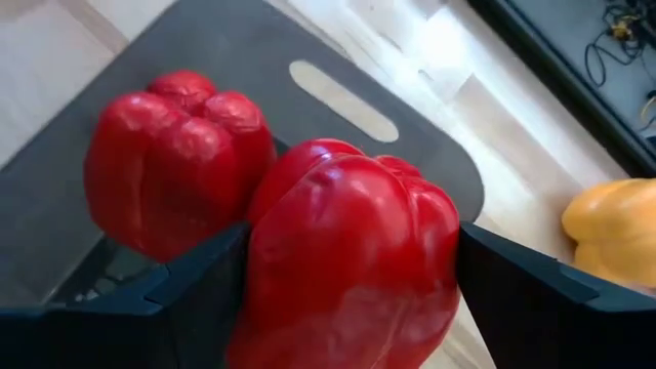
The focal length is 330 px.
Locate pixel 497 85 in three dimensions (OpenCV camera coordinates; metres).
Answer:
(0.143, -0.082, 0.275)

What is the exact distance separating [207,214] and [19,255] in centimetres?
10.7

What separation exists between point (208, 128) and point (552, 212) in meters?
0.268

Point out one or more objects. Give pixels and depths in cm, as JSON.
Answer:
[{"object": "red pepper", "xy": [353, 255], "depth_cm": 8.1}]

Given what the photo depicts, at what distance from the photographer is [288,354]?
0.088 meters

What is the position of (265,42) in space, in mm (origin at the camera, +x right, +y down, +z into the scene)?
(-39, -92, 216)

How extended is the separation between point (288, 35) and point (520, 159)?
20.1 centimetres

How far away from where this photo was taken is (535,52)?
0.931ft

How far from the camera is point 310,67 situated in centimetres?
22.2

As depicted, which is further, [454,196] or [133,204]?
[454,196]

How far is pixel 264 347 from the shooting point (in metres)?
0.088

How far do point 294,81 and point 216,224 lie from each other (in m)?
0.128

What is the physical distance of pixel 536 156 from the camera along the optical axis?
27.0 centimetres

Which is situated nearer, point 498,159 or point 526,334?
point 526,334

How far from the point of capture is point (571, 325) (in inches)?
2.40

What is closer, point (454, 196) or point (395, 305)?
point (395, 305)

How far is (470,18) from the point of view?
0.927ft

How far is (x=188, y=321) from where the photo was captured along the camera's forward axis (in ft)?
0.215
